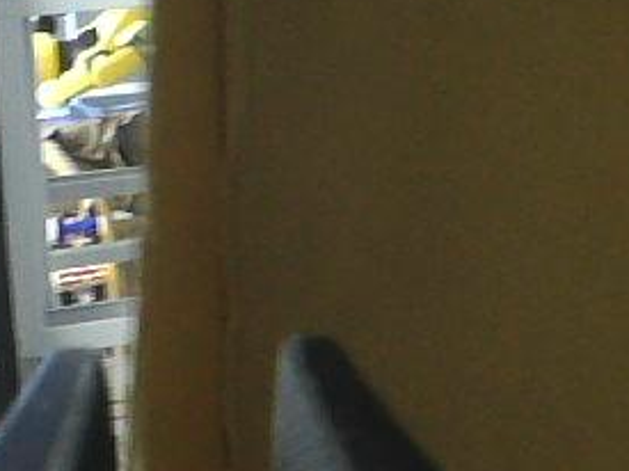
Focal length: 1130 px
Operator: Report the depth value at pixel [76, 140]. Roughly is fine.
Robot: 381 centimetres
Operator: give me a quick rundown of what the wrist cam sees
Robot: A plain brown surface fills most of the view, with its edge running down the left side. Past that edge there's a grey frame with openings showing assorted items, including something bright yellow at the top. Two dark gripper fingers poke in from the bottom.
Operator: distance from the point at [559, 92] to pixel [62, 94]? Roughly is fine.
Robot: 356 centimetres
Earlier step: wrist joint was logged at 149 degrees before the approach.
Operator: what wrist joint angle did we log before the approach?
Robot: 149 degrees
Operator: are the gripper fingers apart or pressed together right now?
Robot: apart
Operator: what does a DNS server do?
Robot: It translates domain names into IP addresses so computers can find each other.
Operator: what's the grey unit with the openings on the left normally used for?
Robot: storing or holding items
